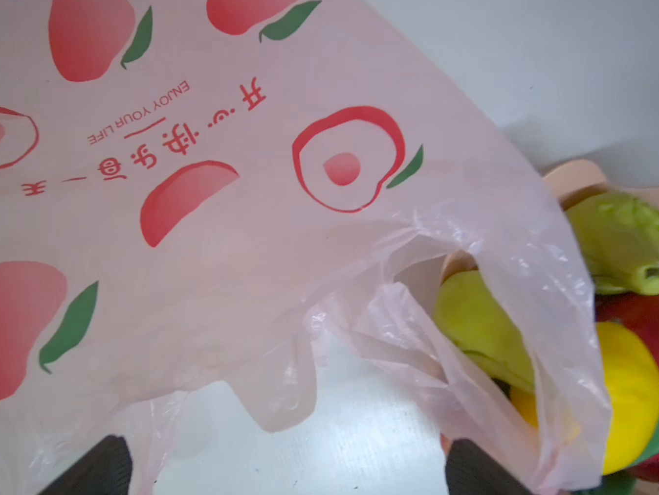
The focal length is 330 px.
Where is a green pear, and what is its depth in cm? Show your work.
Location: (630, 240)
Edge pixels: (613, 191), (653, 294)
Span in the image = √((653 − 613)² + (294 − 191)²) = 110 px
Actual span ≈ 7.0 cm
Distance from the camera = focal length × actual span / span in the image = 330 × 7.0 / 110 = 21.0 cm
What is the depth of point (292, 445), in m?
0.294
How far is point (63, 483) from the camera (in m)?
0.071
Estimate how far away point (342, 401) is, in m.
0.293
